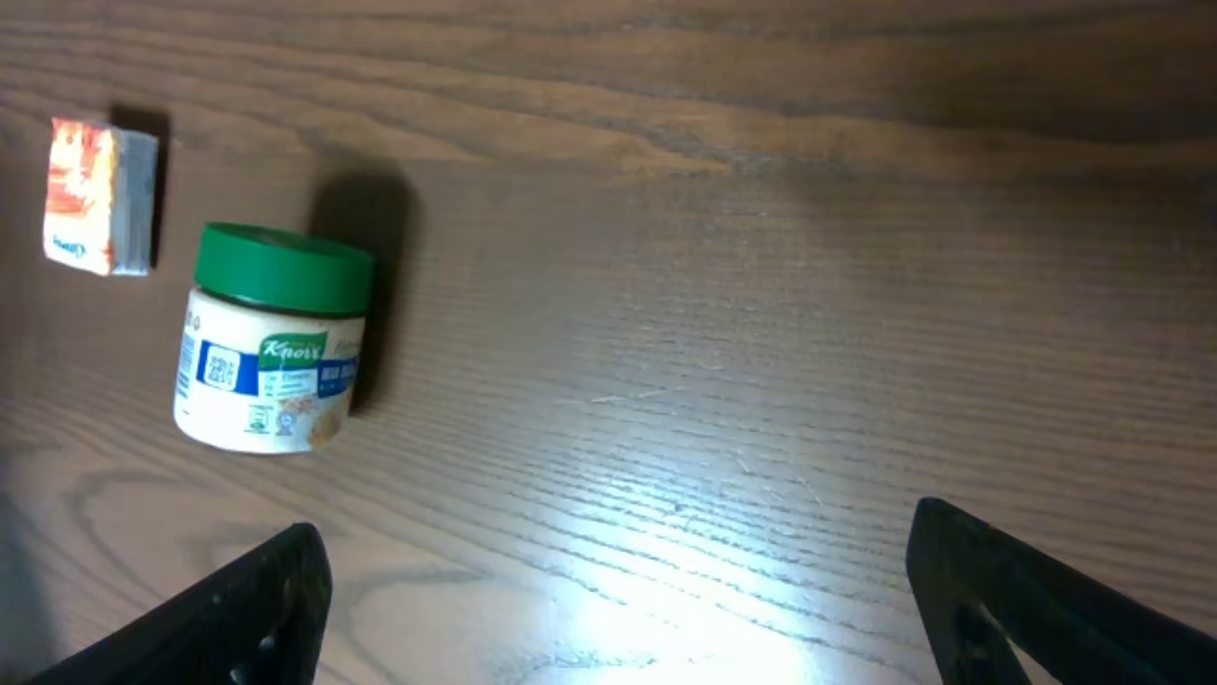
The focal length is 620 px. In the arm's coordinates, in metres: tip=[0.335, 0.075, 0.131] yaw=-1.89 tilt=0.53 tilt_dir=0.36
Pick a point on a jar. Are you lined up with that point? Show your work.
Jar: at (272, 333)
Spot straight below the gripper: (737, 428)
Offset right in the image ≈ -0.164 m
Offset up in the image ≈ 0.033 m
Image right, in the arm's axes = (cos(yaw), sin(yaw)) = (cos(-1.89), sin(-1.89)) = (-0.314, -0.949)
Image up, in the arm's axes = (-sin(yaw), cos(yaw)) = (0.949, -0.314)
Move = offset right * image right + offset up * image up = -0.164 * (-0.314, -0.949) + 0.033 * (0.949, -0.314) = (0.083, 0.145) m
New position = tip + move = (0.335, 0.075) + (0.083, 0.145) = (0.418, 0.220) m
Length of the move = sqrt(0.083^2 + 0.145^2) = 0.167 m
Lined up (within 0.02 m)? 0.167 >= 0.02, so no
